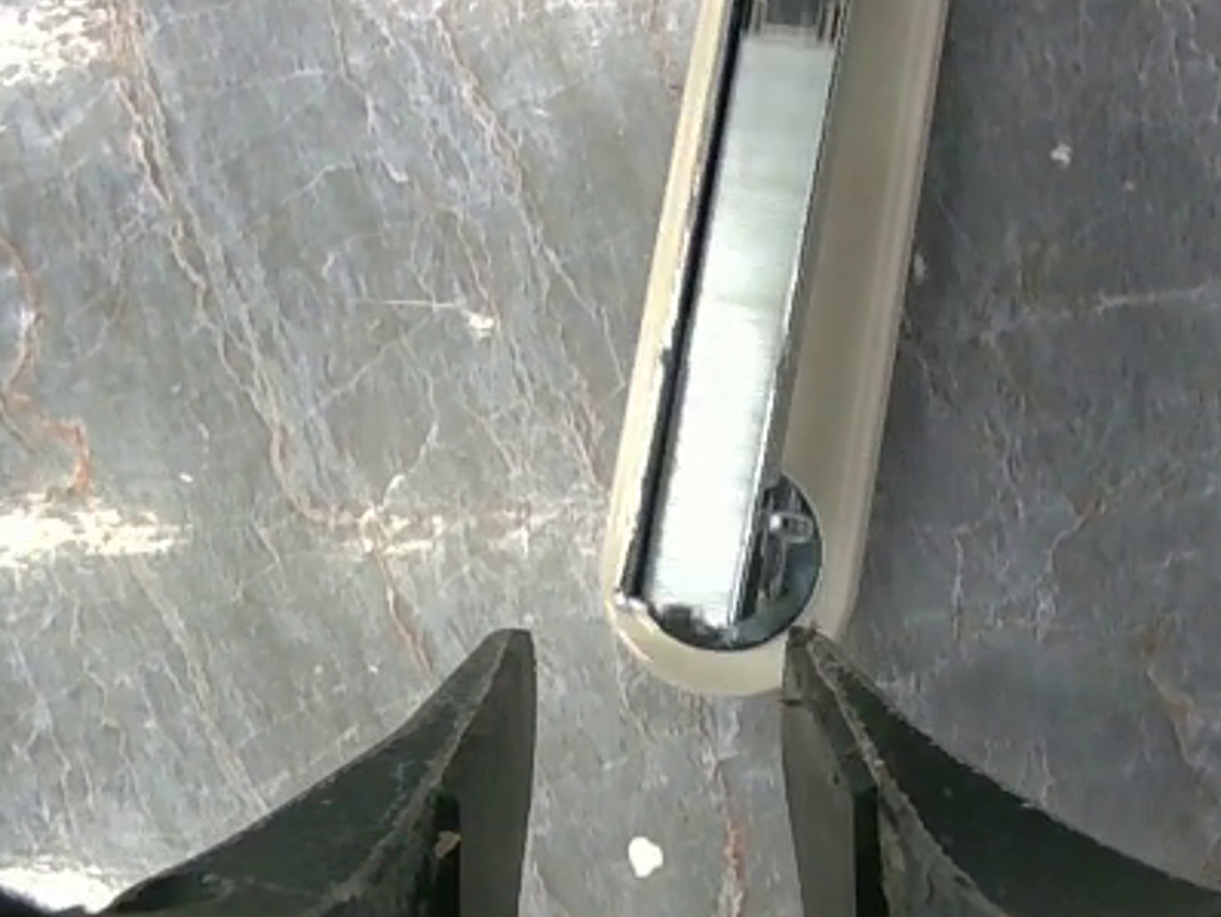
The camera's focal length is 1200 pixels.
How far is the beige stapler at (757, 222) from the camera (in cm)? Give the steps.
Physical size ≈ 3.4 cm
Edge pixels: (665, 207), (910, 247)
Apparent size = sqrt((910 - 665)^2 + (247 - 207)^2) = 248 px
Distance from the camera = focal length * physical size / apparent size = 1200 * 3.4 / 248 = 16.5 cm
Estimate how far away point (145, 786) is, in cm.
24.0
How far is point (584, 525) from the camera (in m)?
0.207
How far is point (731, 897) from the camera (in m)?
0.213
